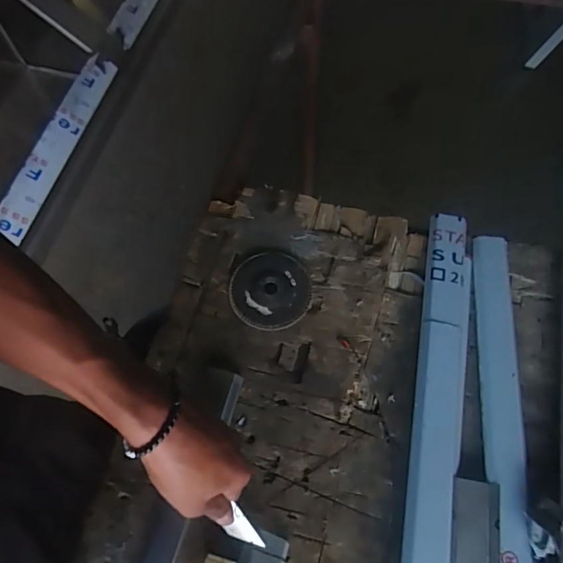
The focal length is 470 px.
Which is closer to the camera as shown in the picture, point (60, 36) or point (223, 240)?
point (223, 240)

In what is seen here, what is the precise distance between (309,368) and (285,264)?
0.411 ft

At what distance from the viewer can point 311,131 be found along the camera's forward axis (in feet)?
6.574

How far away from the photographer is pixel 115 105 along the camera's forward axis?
178.4 centimetres

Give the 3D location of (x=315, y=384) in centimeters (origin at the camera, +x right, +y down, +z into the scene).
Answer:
(3.6, 11.0, 50.3)

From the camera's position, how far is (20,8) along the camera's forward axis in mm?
1695

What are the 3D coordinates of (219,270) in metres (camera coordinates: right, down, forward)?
(-0.074, -0.013, 0.566)

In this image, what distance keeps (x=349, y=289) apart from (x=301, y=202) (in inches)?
5.19

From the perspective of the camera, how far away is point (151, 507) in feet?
1.495

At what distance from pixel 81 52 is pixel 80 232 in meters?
0.730

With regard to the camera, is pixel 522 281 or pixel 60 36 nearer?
pixel 522 281

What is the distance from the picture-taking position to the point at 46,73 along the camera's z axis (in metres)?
1.953

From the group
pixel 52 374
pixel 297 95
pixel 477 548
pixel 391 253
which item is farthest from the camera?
pixel 297 95

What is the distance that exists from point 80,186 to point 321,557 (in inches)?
61.64

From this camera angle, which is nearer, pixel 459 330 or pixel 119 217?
pixel 459 330

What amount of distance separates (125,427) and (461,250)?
41.1 cm

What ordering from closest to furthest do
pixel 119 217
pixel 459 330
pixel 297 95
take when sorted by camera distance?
pixel 459 330 → pixel 119 217 → pixel 297 95

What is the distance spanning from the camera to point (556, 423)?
0.480 metres

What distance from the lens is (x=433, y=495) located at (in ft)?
1.414

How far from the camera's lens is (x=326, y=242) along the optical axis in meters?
0.576

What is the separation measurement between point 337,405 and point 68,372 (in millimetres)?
275

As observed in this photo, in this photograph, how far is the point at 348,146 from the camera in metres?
2.091

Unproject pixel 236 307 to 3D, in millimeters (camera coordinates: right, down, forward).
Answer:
(-52, 30, 544)
